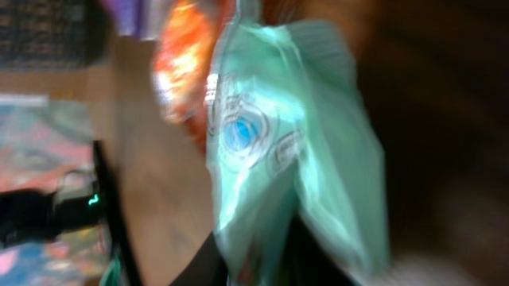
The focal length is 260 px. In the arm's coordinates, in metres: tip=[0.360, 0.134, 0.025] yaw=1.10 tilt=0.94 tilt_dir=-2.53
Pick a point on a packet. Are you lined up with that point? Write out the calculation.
Packet: pixel (296, 152)
Spot straight below the gripper: (319, 214)
Offset right in the image ≈ 0.026 m (measured parallel to the ground, though from here the point appears left of the landing spot)
Offset up in the image ≈ 0.033 m
Image right, in the arm's axes = (cos(yaw), sin(yaw)) = (cos(1.10), sin(1.10)) = (0.454, 0.891)
Image up, in the arm's axes = (-sin(yaw), cos(yaw)) = (-0.891, 0.454)
Move = offset right × image right + offset up × image up = 0.026 × (0.454, 0.891) + 0.033 × (-0.891, 0.454) = (-0.018, 0.038) m
Target = tip + move = (0.360, 0.134) + (-0.018, 0.038) = (0.342, 0.172) m
Length of the move = √((-0.018)² + 0.038²) = 0.042 m
Lined up (within 0.02 m)? 0.042 ≥ 0.02, so no
